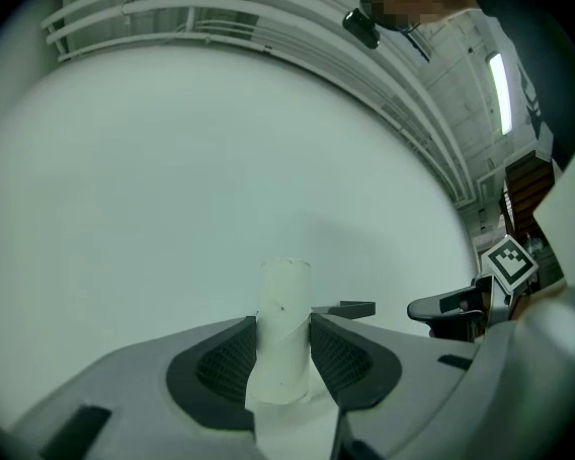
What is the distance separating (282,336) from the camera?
0.316 feet

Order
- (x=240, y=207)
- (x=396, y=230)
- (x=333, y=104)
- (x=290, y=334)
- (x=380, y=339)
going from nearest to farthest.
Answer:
1. (x=380, y=339)
2. (x=290, y=334)
3. (x=240, y=207)
4. (x=396, y=230)
5. (x=333, y=104)

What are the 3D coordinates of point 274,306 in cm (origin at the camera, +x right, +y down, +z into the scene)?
(-0.9, 5.6, 10.3)

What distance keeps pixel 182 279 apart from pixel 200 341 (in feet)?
0.57

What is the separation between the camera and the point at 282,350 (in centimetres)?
9.4

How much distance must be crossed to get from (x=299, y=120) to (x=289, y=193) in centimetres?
35.1

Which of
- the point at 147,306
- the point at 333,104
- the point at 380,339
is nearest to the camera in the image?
the point at 380,339

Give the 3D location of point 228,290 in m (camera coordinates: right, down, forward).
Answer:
(-0.091, 0.093, 0.215)

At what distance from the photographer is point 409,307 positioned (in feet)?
0.57

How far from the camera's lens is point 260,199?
0.30m

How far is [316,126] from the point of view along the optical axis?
1.717ft

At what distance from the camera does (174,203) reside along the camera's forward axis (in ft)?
0.73

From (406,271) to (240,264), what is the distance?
0.56 meters

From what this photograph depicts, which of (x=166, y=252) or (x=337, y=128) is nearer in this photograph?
(x=166, y=252)

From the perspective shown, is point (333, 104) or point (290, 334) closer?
point (290, 334)

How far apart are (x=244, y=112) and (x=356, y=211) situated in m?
0.44

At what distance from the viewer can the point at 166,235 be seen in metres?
0.20

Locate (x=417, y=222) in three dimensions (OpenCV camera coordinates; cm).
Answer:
(67.0, -4.7, 66.4)

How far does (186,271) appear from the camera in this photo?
0.20 m

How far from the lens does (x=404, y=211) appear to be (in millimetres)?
613

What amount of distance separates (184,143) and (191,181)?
11.3cm

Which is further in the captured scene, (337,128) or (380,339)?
(337,128)

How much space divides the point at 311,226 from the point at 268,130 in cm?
30.2
